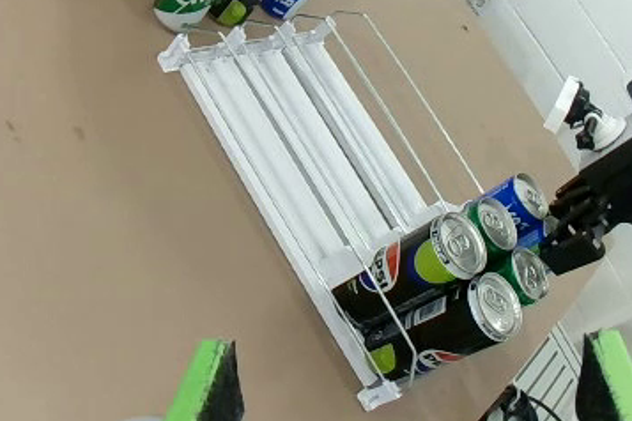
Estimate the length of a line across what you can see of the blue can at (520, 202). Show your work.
Physical size ~ 5.4 cm
Edges: (503, 182), (539, 224)
Size in the image = sqrt((539 - 503)**2 + (224 - 182)**2) = 55 px
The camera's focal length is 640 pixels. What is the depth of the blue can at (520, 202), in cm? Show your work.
Distance = focal length * physical size / size in the image = 640 * 5.4 / 55 = 62.8 cm
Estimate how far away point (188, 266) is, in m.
0.50
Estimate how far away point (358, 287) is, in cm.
52.8
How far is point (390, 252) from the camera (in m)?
0.51
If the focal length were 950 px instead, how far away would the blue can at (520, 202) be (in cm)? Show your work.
Distance = focal length * physical size / size in the image = 950 * 5.4 / 55 = 93.3 cm
